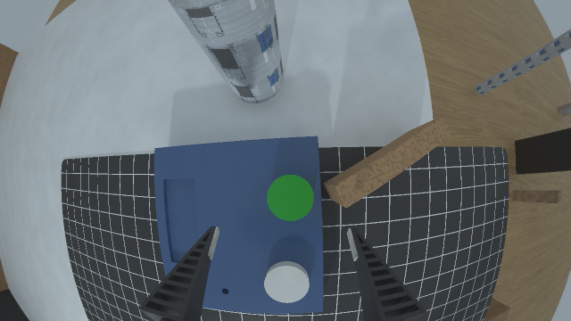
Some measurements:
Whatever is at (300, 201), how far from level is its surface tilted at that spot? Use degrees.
0

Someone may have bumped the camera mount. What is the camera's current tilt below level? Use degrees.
84

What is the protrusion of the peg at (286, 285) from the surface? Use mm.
9

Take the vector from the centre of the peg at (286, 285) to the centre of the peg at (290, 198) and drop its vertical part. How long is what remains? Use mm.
72

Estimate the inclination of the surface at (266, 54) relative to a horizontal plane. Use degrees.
90

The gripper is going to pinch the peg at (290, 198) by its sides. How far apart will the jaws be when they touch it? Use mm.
34

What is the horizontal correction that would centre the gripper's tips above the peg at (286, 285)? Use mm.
55

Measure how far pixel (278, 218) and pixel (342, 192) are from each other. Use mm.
59

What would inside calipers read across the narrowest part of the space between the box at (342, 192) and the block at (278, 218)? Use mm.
4

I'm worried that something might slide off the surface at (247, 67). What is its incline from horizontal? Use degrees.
90

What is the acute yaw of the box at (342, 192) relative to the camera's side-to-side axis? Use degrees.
29

